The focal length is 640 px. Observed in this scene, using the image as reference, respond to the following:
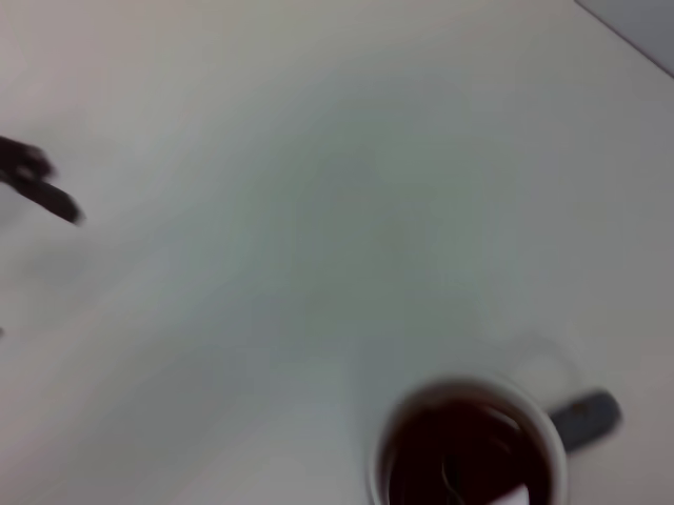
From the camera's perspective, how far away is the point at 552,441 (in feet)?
0.832

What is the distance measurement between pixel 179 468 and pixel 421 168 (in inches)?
9.19

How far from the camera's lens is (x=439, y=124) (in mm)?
426

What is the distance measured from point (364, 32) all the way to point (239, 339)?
9.52 inches

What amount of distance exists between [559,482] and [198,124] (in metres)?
0.334

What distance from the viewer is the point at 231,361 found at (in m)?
0.382

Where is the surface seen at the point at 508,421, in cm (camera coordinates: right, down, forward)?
(7.0, 7.2, 27.5)

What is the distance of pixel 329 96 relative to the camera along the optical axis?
0.450m

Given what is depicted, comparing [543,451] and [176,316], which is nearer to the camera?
[543,451]

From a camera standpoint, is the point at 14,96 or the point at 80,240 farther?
the point at 14,96

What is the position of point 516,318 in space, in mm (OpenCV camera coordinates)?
(98, 37, 365)

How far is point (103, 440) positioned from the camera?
1.233ft

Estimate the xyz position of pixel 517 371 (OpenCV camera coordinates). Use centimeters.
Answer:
(9.6, 6.5, 35.3)

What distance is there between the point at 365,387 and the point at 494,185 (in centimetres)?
15.0

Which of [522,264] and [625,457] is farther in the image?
[522,264]

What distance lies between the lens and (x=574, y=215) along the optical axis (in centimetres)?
38.5

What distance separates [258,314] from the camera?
1.286ft

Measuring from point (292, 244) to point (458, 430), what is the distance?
171 millimetres

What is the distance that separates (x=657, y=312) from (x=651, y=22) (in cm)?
18.4

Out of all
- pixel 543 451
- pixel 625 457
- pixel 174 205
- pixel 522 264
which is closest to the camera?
pixel 543 451

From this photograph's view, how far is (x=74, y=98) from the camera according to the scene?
1.596ft

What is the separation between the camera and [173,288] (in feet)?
1.340

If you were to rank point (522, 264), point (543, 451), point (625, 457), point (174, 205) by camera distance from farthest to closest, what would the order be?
1. point (174, 205)
2. point (522, 264)
3. point (625, 457)
4. point (543, 451)
